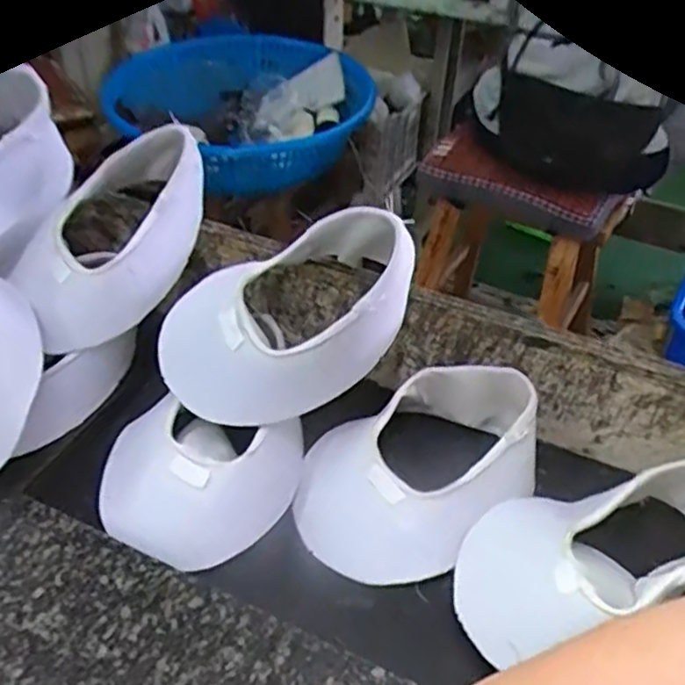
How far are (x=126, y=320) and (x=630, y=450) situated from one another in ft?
1.15

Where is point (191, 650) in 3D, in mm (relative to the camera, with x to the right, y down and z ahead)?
(-78, 160, 353)

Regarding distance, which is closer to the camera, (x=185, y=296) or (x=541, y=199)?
(x=185, y=296)

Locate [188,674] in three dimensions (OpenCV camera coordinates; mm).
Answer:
(-78, 167, 342)

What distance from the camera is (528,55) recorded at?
3.225 feet

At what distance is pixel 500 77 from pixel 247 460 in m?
0.85

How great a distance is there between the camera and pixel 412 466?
0.46 m

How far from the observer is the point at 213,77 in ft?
4.21

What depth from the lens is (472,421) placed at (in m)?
0.47

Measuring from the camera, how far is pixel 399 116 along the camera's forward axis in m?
1.45

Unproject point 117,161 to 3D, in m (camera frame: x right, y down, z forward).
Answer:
(-0.147, -0.118, 0.444)

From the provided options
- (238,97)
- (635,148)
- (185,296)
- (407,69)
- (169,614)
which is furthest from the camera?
(407,69)

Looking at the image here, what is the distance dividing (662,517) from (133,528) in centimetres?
33.2

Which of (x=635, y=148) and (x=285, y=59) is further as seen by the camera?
(x=285, y=59)

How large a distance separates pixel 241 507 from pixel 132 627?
9.1 cm

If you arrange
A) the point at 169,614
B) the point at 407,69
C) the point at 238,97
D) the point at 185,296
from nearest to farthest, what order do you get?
the point at 169,614
the point at 185,296
the point at 238,97
the point at 407,69

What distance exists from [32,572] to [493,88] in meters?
0.96

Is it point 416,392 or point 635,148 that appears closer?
point 416,392

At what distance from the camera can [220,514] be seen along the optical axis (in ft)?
1.36

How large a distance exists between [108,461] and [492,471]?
0.24 meters

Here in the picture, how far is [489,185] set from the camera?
1.12 meters

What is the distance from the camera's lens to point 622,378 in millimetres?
419

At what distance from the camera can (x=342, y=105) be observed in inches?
49.58
